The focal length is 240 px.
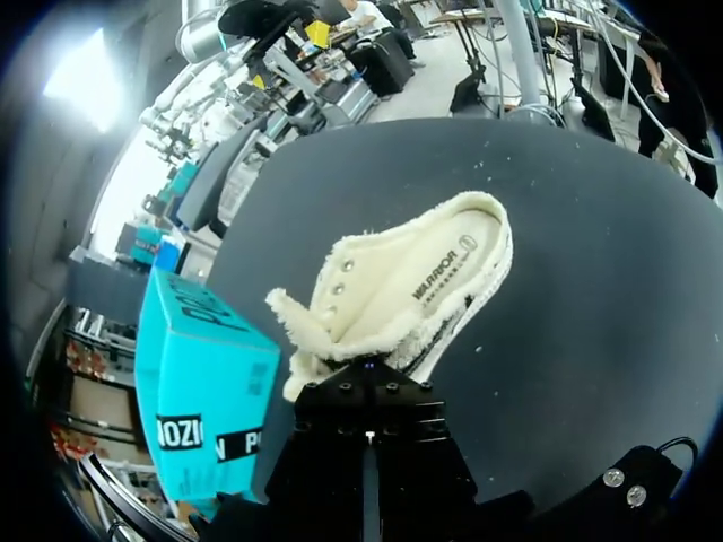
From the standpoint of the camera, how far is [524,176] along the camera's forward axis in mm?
200

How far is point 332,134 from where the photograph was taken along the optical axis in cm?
42.7

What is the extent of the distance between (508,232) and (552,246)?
65mm

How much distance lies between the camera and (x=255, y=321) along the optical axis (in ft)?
1.13

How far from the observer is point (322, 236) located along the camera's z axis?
0.32 m

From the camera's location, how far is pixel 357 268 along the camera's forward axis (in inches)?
6.31

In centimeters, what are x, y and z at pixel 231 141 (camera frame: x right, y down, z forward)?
(-90.3, -89.3, 119.3)

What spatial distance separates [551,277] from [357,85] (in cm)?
210.1

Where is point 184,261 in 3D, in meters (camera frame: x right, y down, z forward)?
(-0.941, -0.083, 0.959)

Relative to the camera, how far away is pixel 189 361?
18.6cm

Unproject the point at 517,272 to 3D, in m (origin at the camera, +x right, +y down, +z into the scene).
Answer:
(0.132, -0.004, 0.181)

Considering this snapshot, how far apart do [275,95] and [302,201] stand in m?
3.99

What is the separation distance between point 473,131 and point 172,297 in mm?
477

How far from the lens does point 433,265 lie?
0.572 feet

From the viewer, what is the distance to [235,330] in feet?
0.91

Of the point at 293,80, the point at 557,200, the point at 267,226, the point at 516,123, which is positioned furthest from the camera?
the point at 293,80

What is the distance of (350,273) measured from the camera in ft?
0.52

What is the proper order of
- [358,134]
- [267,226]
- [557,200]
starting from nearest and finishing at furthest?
[557,200]
[358,134]
[267,226]

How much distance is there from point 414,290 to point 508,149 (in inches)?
8.48

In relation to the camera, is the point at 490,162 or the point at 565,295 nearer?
the point at 565,295

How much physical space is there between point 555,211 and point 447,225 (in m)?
0.12

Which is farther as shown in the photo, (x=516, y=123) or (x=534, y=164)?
(x=516, y=123)

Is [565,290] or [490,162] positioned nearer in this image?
[565,290]
